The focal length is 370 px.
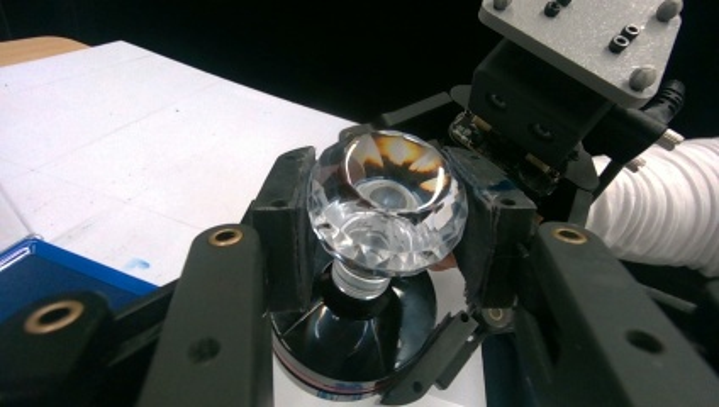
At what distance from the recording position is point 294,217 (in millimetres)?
77

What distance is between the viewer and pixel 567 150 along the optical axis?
12.5 centimetres

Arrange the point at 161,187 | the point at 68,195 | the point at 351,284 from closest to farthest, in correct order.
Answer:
the point at 351,284 → the point at 68,195 → the point at 161,187

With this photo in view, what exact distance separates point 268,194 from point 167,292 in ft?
0.093

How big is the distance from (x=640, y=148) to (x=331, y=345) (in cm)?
11.4

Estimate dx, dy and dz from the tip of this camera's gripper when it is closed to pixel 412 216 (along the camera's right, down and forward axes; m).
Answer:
(0.007, 0.007, -0.028)

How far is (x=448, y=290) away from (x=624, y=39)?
214 millimetres

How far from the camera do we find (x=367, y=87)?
779 millimetres

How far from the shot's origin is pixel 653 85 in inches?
3.69

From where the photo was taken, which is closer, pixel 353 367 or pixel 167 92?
pixel 353 367

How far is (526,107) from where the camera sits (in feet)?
0.403

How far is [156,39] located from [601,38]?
1019 mm

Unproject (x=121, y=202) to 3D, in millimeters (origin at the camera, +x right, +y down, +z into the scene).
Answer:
(-173, -1, 265)

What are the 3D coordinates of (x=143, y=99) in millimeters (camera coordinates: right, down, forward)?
(-233, -113, 393)

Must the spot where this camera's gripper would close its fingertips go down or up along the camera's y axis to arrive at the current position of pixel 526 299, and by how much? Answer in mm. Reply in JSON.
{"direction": "down", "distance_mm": 24}

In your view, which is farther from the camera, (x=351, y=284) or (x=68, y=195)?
(x=68, y=195)

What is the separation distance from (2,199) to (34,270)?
9.0 cm

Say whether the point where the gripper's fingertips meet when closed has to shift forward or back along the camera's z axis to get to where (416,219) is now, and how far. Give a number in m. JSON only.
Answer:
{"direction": "back", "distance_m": 0.028}

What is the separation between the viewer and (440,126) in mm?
167

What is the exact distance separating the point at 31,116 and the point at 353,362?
1.212 feet

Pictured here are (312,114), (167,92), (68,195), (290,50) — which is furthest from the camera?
(290,50)

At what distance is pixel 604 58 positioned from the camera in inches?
3.92

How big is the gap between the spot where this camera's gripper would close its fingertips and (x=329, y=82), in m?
0.740

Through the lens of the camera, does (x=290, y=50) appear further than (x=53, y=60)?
Yes

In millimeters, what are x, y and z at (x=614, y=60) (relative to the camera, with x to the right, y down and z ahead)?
(69, -39, 99)

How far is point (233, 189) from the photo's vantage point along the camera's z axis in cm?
31.4

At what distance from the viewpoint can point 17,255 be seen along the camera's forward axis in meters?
0.192
